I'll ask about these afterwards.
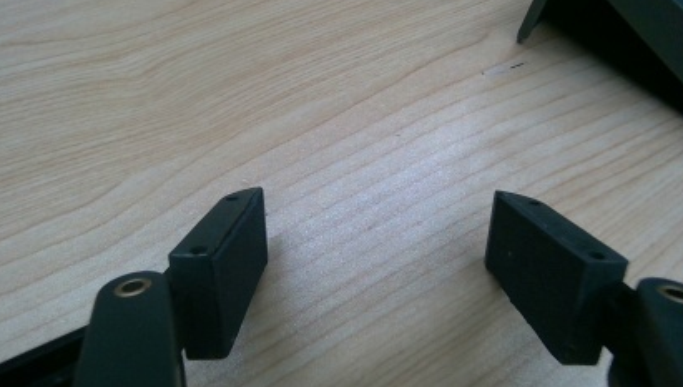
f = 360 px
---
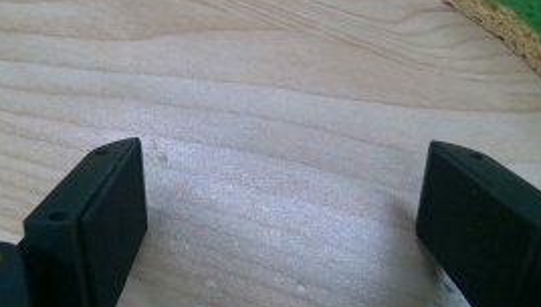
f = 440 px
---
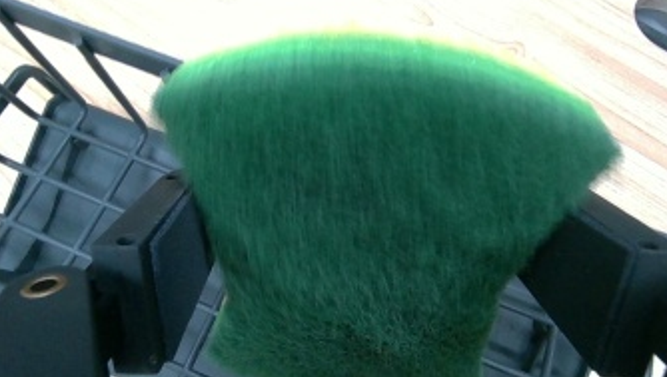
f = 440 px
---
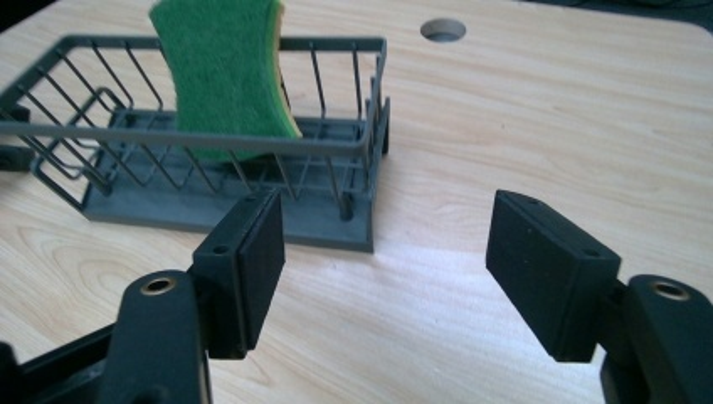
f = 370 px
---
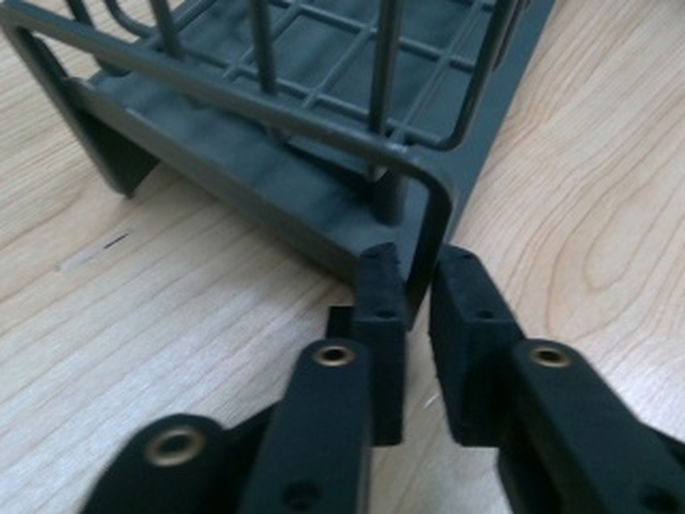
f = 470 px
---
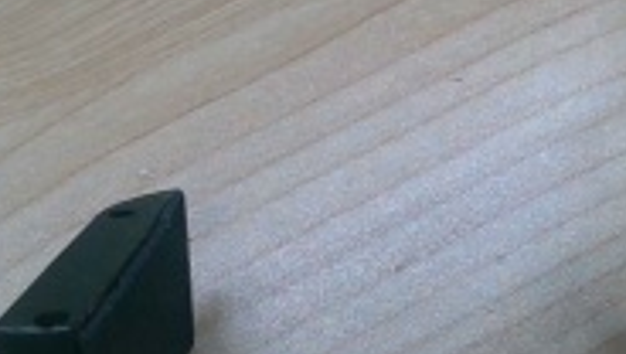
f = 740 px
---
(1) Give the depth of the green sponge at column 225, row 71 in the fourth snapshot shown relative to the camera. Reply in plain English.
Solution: The depth is 212 mm.
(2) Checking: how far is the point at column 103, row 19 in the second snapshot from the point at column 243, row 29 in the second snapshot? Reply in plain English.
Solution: Close to 44 mm.
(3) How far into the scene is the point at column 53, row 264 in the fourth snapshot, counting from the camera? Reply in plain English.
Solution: Looks like 267 mm.
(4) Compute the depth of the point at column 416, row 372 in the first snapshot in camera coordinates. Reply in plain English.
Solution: Roughly 94 mm.
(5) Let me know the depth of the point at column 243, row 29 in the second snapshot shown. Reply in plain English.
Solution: Its depth is about 135 mm.
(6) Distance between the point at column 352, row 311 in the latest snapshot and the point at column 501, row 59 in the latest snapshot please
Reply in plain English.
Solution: The distance is about 55 mm.
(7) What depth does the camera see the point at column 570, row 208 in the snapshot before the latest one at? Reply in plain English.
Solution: Approximately 145 mm.
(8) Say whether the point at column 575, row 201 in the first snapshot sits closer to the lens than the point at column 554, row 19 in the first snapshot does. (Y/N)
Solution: Y.
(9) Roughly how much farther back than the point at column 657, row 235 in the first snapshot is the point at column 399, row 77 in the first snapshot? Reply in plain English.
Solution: Looks like 33 mm.
